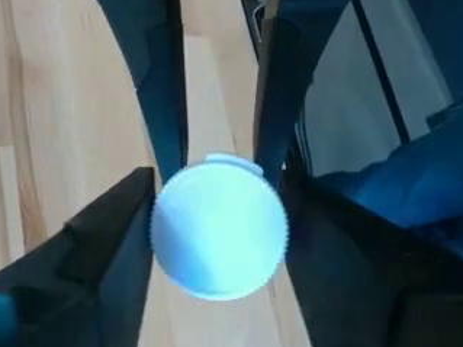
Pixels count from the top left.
the white cap at (218, 230) real width (centimetres) = 2.5
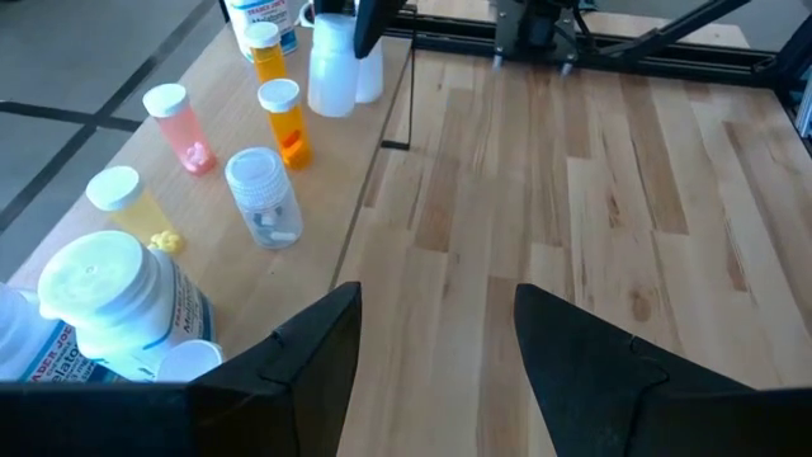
the white ribbed cap at (258, 179) real width (centimetres) = 3.0
